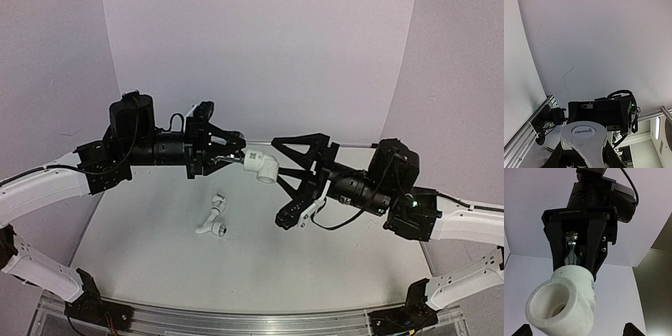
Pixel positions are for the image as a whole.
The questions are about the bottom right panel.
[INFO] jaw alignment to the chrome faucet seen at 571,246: 0.9 cm to the left and 3.9 cm up.
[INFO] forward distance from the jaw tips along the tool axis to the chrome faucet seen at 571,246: 7.7 cm.
